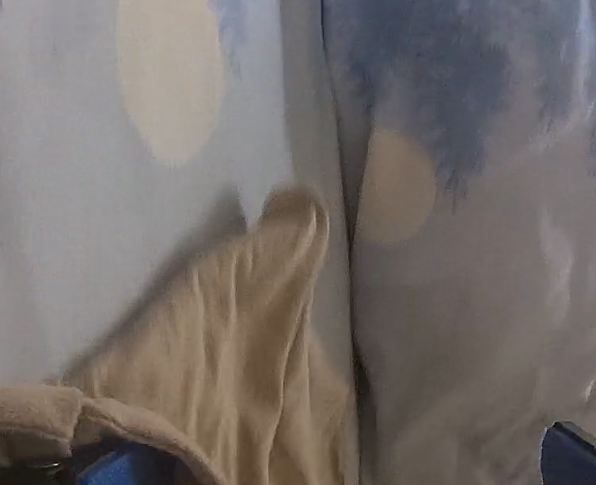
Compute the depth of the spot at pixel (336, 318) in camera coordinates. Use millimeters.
Around 389 mm.
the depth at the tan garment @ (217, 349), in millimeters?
Maybe 193 mm.
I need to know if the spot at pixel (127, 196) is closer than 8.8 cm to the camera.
No
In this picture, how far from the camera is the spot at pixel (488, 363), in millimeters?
It's roughly 410 mm from the lens.
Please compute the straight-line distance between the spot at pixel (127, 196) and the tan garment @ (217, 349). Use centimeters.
Approximately 5.9 cm.
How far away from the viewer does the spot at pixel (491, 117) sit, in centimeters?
Estimated at 37.5 cm.
